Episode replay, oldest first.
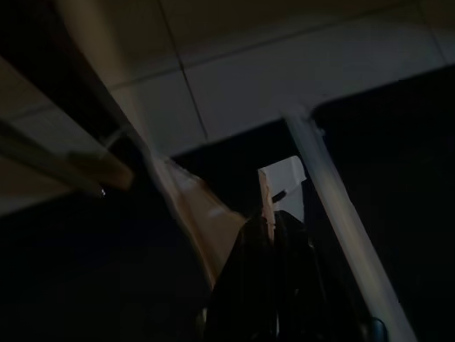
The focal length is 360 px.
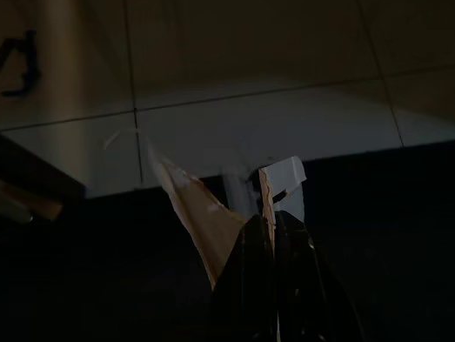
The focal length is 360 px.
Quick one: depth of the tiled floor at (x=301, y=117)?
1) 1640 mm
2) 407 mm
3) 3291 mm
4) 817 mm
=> 4
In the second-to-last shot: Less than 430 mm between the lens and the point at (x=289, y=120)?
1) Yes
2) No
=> 2
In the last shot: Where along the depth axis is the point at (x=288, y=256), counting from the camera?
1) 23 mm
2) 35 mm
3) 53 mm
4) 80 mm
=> 4
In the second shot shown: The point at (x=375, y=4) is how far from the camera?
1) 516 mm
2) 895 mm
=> 2
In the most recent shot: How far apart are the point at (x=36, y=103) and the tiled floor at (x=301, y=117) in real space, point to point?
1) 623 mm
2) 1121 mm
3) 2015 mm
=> 1
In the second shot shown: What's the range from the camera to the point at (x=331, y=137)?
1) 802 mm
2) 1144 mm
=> 1
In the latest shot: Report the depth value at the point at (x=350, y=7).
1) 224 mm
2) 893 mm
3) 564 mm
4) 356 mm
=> 2
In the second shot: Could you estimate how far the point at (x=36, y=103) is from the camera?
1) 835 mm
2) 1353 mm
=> 1
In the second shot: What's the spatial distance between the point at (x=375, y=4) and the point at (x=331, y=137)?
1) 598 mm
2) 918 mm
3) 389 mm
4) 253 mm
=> 3
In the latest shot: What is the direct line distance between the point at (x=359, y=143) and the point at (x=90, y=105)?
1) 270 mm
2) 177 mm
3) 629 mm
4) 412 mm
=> 3
